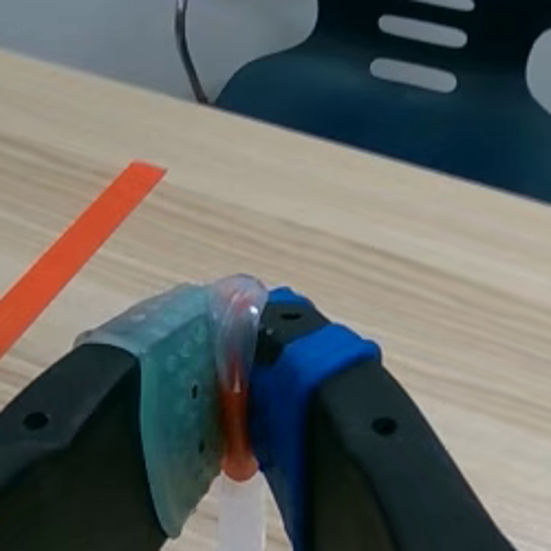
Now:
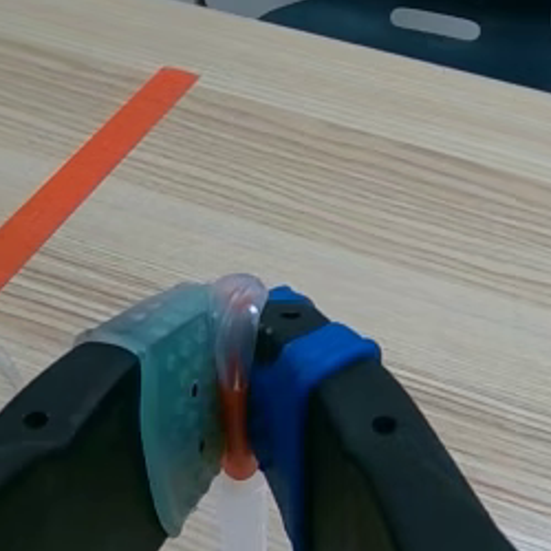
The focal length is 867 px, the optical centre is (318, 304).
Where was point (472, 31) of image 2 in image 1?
[449, 83]
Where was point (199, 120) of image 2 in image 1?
[164, 216]
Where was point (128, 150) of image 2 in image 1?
[96, 249]
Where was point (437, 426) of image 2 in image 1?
hidden
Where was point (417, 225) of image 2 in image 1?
[360, 327]
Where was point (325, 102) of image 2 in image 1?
[282, 199]
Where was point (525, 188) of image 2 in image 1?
[464, 289]
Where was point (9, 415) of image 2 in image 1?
on the gripper
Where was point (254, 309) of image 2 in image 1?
on the gripper
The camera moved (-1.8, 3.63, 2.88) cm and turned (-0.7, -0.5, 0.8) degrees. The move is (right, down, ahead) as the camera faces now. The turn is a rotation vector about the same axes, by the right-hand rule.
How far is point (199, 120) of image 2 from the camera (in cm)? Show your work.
In image 1: (164, 216)
Lens distortion: small
With the camera's turn undone = (164, 216) rotated by (0.7, 0.5, -0.8) degrees = (170, 208)
Parallax in y = 208 - 120 = 88 px
Pixels from centre = 208 - 304 = -96 px
Depth = (focal length · move down - pixels from centre · move ahead) / parallax = (867 · 3.63 - (-96) · 2.88) / 88 = (3147.21 - (-276.48)) / 88 = 3423.69 / 88 = 38.9 cm
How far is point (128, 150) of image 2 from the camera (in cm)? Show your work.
In image 1: (96, 249)
Lens distortion: small
With the camera's turn undone = (96, 249) rotated by (0.7, 0.5, -0.8) degrees = (103, 242)
Parallax in y = 242 - 150 = 92 px
Pixels from centre = 242 - 304 = -62 px
Depth = (focal length · move down - pixels from centre · move ahead) / parallax = (867 · 3.63 - (-62) · 2.88) / 92 = (3147.21 - (-178.56)) / 92 = 3325.77 / 92 = 36.1 cm
